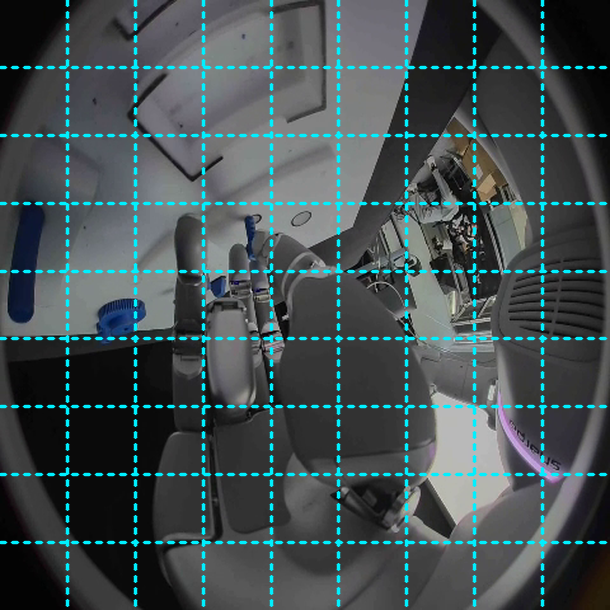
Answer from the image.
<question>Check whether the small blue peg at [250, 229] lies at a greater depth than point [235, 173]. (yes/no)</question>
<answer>Yes</answer>
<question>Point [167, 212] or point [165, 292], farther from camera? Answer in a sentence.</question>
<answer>Point [165, 292] is deeper.</answer>
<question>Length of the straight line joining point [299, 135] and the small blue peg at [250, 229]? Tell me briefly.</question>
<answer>approx 6.5 centimetres</answer>
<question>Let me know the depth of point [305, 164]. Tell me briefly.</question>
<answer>10.5 centimetres, roughly.</answer>
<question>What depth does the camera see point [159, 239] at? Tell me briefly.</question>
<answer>10.2 centimetres.</answer>
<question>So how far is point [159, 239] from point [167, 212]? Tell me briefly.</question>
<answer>Best guess: 2.7 centimetres.</answer>
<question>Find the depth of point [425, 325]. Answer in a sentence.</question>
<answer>It's about 255.4 centimetres away.</answer>
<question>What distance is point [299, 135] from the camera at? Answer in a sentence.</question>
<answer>The depth is 8.6 centimetres.</answer>
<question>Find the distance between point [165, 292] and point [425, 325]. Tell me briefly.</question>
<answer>roughly 337.9 centimetres</answer>
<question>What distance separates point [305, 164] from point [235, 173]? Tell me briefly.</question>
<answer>About 4.8 centimetres, straight-line.</answer>
